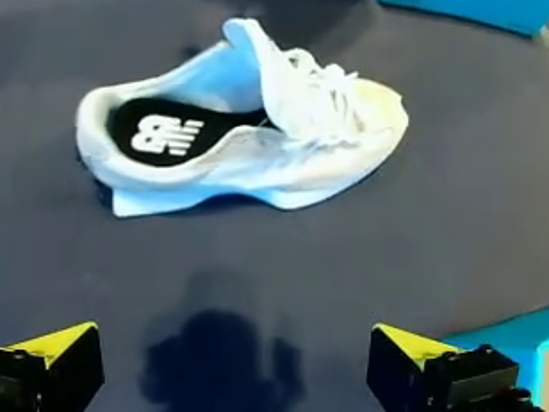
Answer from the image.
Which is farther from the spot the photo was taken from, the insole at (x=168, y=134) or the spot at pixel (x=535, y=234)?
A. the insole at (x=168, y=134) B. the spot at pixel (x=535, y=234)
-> B
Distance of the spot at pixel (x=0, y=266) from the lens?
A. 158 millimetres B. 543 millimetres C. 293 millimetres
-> C
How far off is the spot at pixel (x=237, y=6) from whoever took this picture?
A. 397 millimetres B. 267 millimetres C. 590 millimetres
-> A
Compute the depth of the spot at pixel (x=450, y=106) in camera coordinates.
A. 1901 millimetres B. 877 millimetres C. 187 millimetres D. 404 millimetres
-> D
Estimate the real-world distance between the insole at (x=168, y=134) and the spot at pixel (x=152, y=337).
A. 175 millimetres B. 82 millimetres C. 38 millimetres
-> A
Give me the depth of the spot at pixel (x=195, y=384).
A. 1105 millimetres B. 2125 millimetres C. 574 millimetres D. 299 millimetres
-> D
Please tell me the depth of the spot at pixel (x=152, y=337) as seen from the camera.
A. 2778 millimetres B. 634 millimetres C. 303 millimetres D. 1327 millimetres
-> C
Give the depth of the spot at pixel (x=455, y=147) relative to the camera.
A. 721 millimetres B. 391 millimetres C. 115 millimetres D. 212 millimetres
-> B
